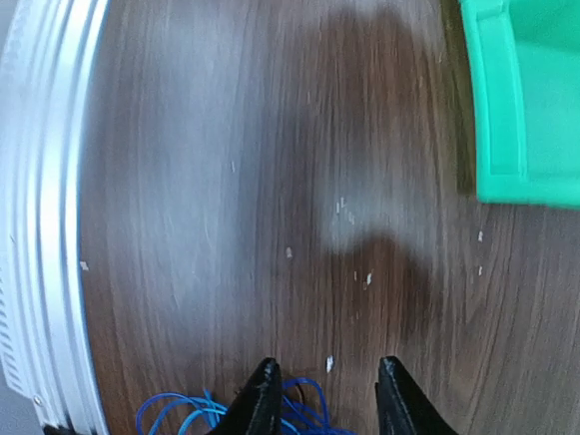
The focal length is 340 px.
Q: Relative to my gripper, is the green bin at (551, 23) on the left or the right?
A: right
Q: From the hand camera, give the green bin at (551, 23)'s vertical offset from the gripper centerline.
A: up 0.120 meters
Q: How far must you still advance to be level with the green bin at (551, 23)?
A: 0.125 meters
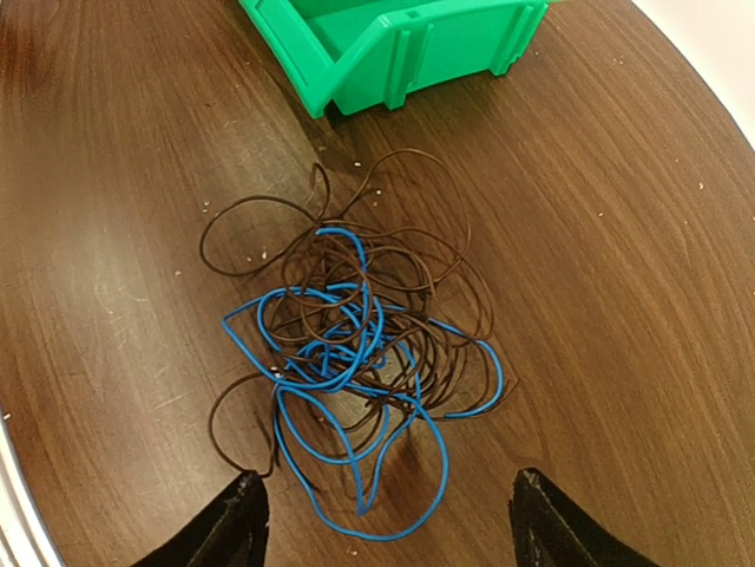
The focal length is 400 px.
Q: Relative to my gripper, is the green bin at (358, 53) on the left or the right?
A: left
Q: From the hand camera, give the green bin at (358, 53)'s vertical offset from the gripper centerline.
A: up 0.119 meters
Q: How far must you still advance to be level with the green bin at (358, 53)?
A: 0.142 meters
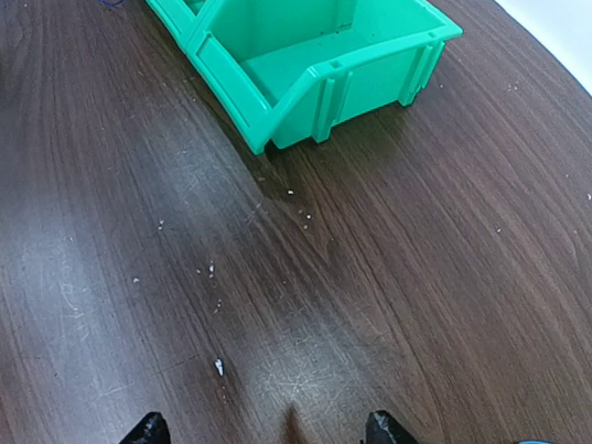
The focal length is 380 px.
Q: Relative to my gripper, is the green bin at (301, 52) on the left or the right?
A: right
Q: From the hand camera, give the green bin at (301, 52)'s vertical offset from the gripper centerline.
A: up 0.114 meters
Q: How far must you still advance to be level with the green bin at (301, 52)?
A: 0.290 meters
